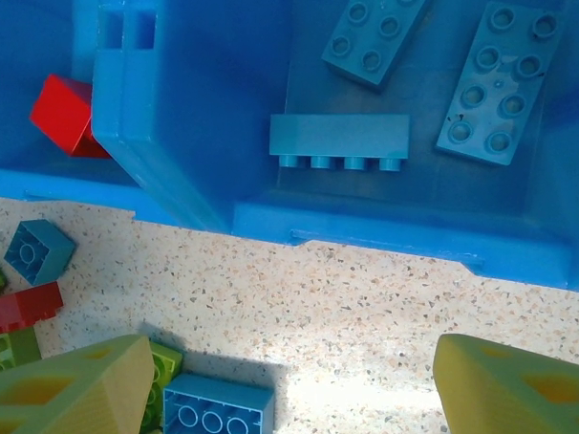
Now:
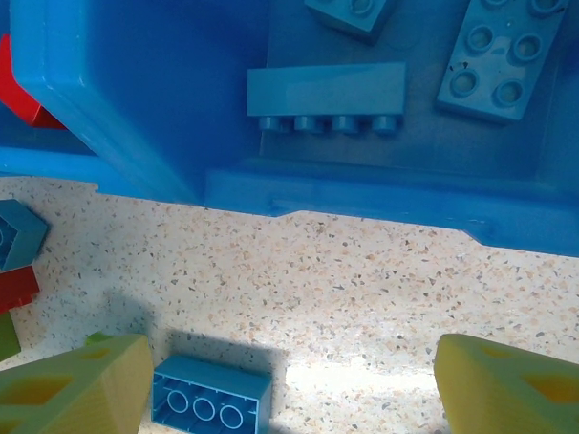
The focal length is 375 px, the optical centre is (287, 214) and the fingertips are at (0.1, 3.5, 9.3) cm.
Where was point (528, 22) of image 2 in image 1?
[514, 84]
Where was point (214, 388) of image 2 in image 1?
[221, 402]
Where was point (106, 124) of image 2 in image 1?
[161, 169]
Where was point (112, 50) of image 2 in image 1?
[172, 111]
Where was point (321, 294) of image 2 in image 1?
[330, 314]
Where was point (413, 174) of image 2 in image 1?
[415, 209]
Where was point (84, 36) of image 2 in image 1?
[154, 104]
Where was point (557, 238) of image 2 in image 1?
[541, 270]
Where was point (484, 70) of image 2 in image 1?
[478, 121]
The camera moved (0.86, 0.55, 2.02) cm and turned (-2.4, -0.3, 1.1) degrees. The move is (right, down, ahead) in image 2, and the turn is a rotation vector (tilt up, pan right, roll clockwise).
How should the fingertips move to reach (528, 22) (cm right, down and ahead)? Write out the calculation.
Same point in image 1: (514, 84)
Lens distortion: small
Without the rotation = (514, 84) rotated by (2.4, 0.3, -1.1) degrees = (518, 61)
Shift in y = 61 - 22 = 39 px
Pixels from centre = 61 - 214 = -153 px
Depth = (focal length · move down - pixels from centre · move ahead) / shift = (375 · 0.55 - (-153) · 2.02) / 39 = (206.25 - (-309.06)) / 39 = 515.31 / 39 = 13.2 cm
Right of the camera = (x - centre x) · depth / focal length = (528 - 287) · 13.2 / 375 = 8.5 cm
Down from the camera = (y - centre y) · depth / focal length = (22 - 214) · 13.2 / 375 = -6.8 cm
From the fingertips = (right, down, depth) - fingertips = (8.5, -6.8, 13.2) - (0.1, 3.5, 9.3) = (8.4, -10.3, 3.9) cm
Is that point where the fingertips would close? no
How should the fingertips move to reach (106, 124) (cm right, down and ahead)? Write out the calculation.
Same point in image 1: (161, 169)
Lens distortion: small
Without the rotation = (161, 169) rotated by (2.4, 0.3, -1.1) degrees = (161, 155)
Shift in x = 161 - 106 = 55 px
Pixels from centre = 161 - 287 = -126 px
Depth = (focal length · move right - pixels from centre · move ahead) / shift = (375 · 0.86 - (-126) · 2.02) / 55 = (322.5 - (-254.52)) / 55 = 577.02 / 55 = 10.5 cm
Right of the camera = (x - centre x) · depth / focal length = (106 - 287) · 10.5 / 375 = -5.1 cm
Down from the camera = (y - centre y) · depth / focal length = (124 - 214) · 10.5 / 375 = -2.5 cm
From the fingertips = (right, down, depth) - fingertips = (-5.1, -2.5, 10.5) - (0.1, 3.5, 9.3) = (-5.2, -6.0, 1.2) cm
Is that point where the fingertips would close? no
